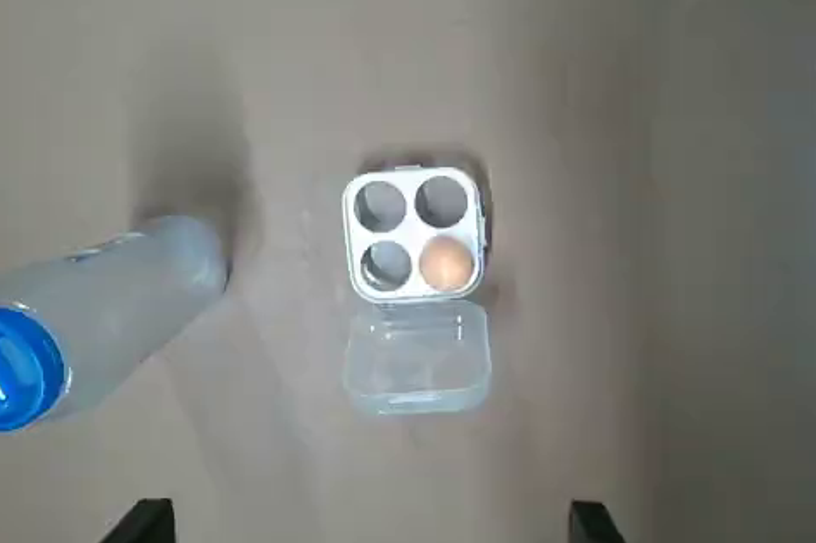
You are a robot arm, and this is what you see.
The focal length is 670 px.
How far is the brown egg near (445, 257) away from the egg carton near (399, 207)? about 5.6 centimeters
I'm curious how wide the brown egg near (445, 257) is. about 4.1 centimeters
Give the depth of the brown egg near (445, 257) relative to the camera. about 50.7 centimeters
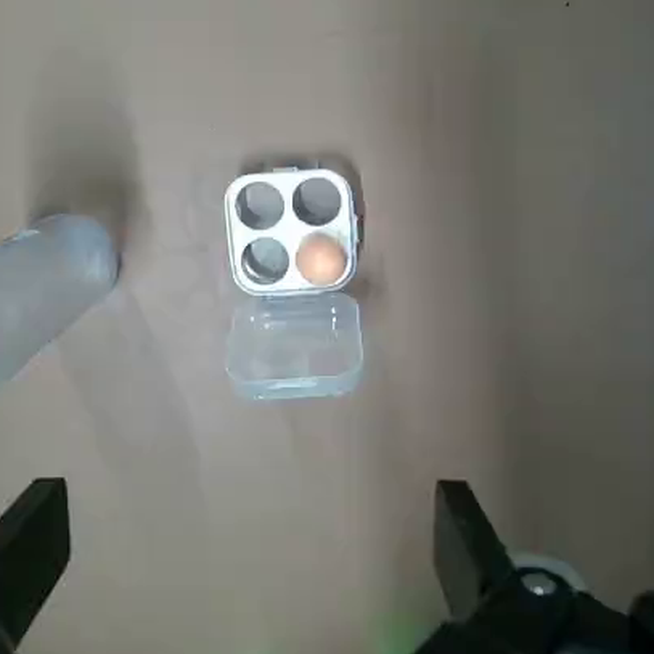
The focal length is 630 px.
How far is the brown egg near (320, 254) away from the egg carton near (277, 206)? about 5.7 centimeters
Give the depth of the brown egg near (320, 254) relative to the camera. about 50.7 centimeters
